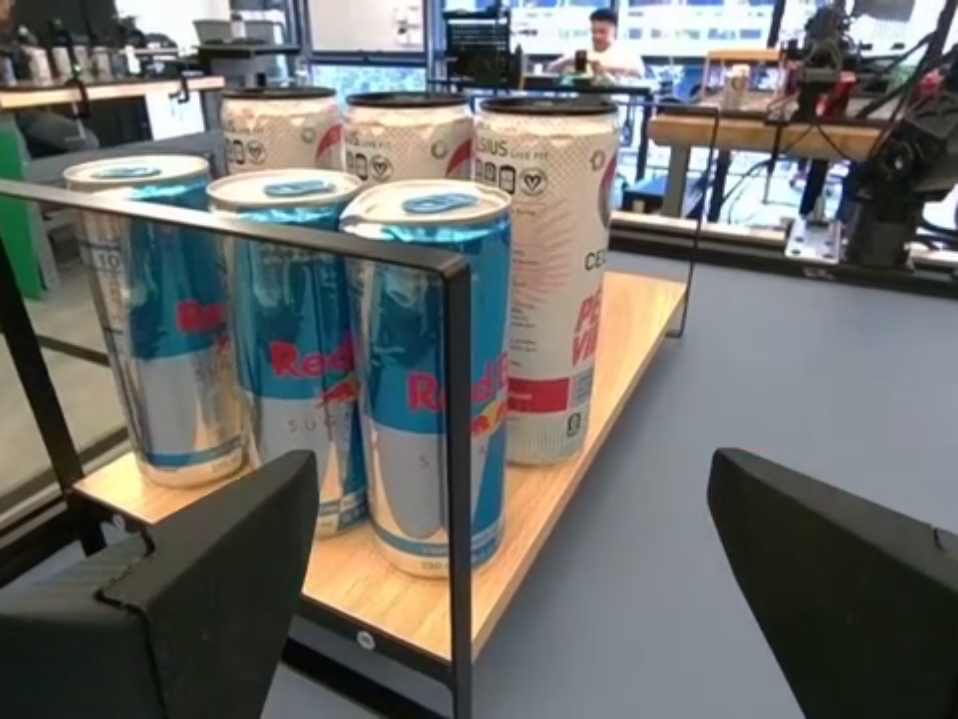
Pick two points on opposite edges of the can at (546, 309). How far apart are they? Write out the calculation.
Actual size ≈ 15.4 cm
Edges: (546, 98), (546, 462)
Size in pixels = 462 − 98 = 364 px
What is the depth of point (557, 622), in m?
0.28
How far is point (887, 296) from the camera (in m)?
0.64
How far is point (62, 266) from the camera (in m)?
3.45
